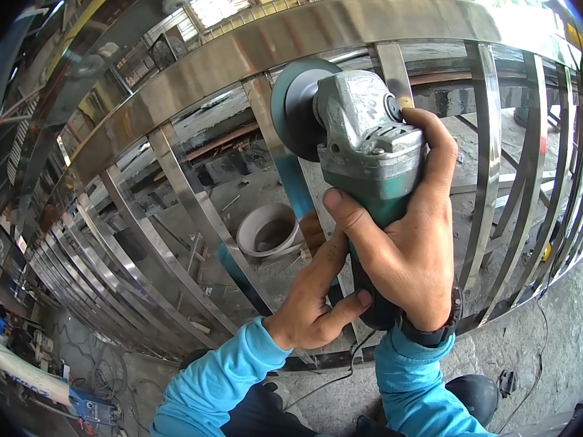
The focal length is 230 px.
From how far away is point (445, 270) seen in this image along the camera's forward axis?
12.7cm

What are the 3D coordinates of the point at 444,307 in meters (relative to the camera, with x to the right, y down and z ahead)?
(0.115, 0.067, 0.130)

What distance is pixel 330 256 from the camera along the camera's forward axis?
0.208 metres

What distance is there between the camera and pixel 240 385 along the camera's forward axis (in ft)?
0.753

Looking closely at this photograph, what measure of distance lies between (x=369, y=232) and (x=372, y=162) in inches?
1.88

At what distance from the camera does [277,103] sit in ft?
0.524

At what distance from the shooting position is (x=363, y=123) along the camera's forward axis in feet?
0.415

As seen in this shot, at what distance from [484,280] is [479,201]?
0.685 metres

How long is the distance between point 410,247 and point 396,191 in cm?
3.7

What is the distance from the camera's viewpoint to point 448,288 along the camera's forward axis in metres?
0.131

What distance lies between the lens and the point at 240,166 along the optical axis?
0.270 meters

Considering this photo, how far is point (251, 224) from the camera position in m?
1.196

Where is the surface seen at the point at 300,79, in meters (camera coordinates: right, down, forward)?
(0.007, -0.114, 0.159)

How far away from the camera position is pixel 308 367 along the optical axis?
531 mm

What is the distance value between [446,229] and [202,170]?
0.894ft

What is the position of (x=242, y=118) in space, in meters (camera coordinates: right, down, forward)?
(-0.057, -0.115, 0.237)
